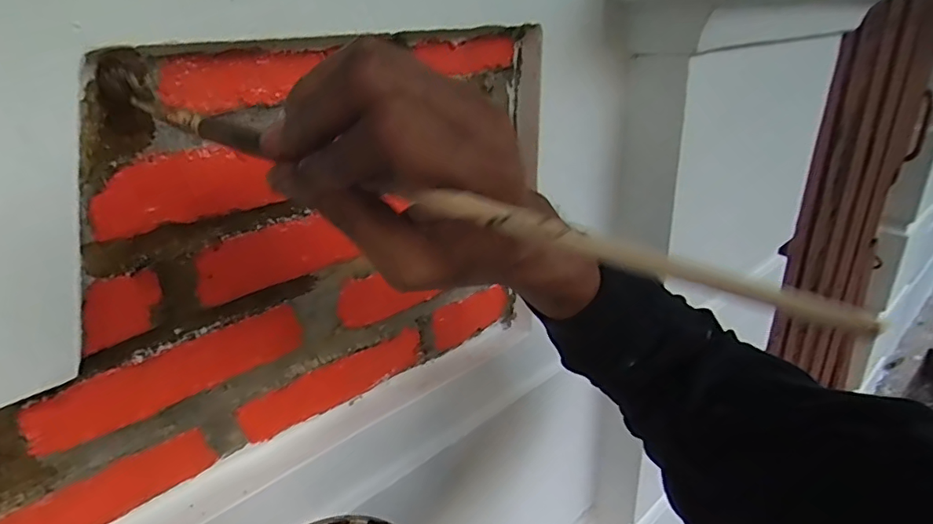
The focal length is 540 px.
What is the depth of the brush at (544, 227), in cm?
19.4
